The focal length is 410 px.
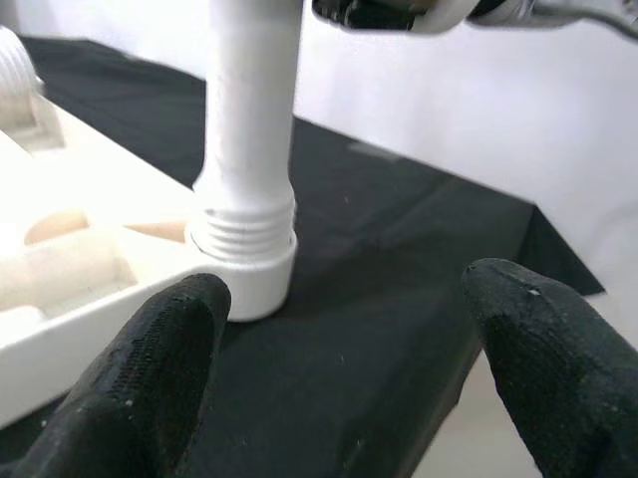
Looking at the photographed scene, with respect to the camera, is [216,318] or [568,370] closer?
[568,370]

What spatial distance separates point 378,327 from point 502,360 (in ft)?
0.634

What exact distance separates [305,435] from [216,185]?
0.136m

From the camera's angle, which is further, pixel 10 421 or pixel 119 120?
pixel 119 120

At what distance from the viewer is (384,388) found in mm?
234

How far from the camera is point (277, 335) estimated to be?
9.69 inches

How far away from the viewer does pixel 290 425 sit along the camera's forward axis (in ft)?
0.661

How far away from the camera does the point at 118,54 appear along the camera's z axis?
80.4 cm

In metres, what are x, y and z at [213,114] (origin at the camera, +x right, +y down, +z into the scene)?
(-0.055, -0.063, 0.203)

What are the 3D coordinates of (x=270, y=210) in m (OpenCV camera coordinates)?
(-0.029, -0.016, 0.226)

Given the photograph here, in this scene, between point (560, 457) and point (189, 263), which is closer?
point (560, 457)

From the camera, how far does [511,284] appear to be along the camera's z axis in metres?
0.082

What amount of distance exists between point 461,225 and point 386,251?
0.110 meters

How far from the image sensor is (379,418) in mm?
219

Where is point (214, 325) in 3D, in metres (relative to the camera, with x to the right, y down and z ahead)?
(-0.024, 0.019, 0.090)

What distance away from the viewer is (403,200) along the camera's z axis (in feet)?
1.448

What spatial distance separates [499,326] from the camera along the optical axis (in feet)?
0.262

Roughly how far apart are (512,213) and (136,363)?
45.5 centimetres

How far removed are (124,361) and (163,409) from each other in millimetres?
10

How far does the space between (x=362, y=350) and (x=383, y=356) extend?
0.013m

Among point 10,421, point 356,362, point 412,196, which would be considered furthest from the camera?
point 412,196

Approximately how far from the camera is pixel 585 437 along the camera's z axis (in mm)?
60

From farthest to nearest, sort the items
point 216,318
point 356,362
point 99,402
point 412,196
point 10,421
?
1. point 412,196
2. point 356,362
3. point 10,421
4. point 216,318
5. point 99,402
